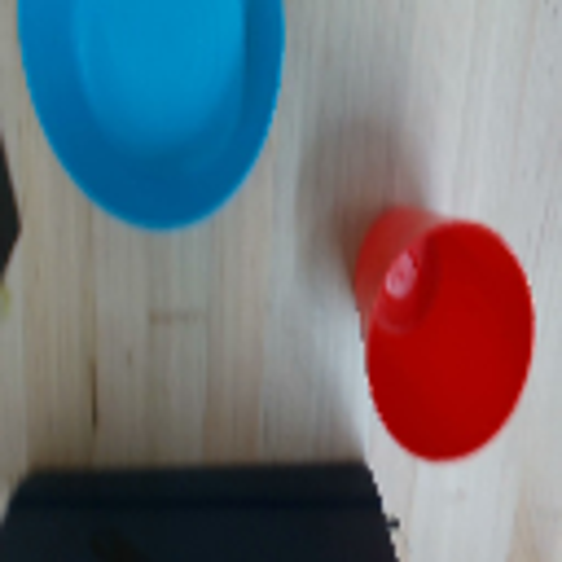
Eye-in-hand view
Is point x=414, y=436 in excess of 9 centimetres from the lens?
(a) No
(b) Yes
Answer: b
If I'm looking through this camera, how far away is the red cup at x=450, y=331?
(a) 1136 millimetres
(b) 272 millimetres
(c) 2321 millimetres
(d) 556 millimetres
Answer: b
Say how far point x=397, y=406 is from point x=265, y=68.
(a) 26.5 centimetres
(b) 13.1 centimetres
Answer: b
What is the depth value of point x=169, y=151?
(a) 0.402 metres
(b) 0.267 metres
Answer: b
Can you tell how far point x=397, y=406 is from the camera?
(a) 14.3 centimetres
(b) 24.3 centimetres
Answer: b
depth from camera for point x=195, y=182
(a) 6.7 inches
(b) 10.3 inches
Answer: b
